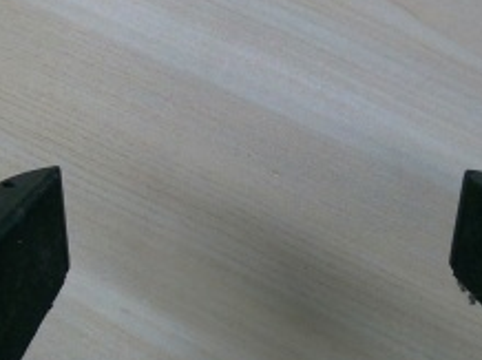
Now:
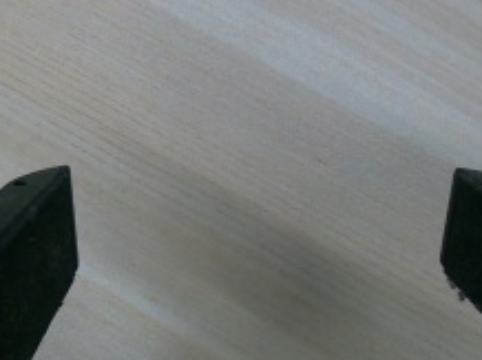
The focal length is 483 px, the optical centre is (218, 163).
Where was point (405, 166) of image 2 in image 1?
[355, 171]
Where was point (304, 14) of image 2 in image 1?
[253, 40]
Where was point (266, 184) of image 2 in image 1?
[226, 196]
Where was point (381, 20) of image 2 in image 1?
[324, 40]
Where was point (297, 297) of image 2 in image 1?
[260, 301]
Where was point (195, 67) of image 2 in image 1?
[156, 94]
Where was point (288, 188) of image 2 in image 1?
[246, 199]
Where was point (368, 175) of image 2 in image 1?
[320, 182]
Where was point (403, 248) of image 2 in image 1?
[358, 248]
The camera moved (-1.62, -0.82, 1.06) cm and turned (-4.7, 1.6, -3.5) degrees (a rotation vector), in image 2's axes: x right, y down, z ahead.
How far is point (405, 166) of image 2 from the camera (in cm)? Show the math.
Same point in image 1: (355, 171)
Lens distortion: small
Without the rotation = (355, 171) rotated by (4.7, -1.6, 3.5) degrees = (341, 139)
Shift in x = 341 - 405 = -64 px
Pixels from centre = 341 - 218 = 123 px
Depth = (focal length · move right - pixels from centre · move ahead) / shift = (483 · (-1.62) - 123 · 1.06) / (-64) = (-782.46 - 130.38) / (-64) = -912.84 / (-64) = 14.3 cm
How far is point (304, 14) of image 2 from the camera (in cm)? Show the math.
Same point in image 1: (253, 40)
Lens distortion: small
Without the rotation = (253, 40) rotated by (4.7, -1.6, 3.5) degrees = (249, -1)
Shift in x = 249 - 304 = -55 px
Pixels from centre = 249 - 218 = 31 px
Depth = (focal length · move right - pixels from centre · move ahead) / shift = (483 · (-1.62) - 31 · 1.06) / (-55) = (-782.46 - 32.86) / (-55) = -815.32 / (-55) = 14.8 cm
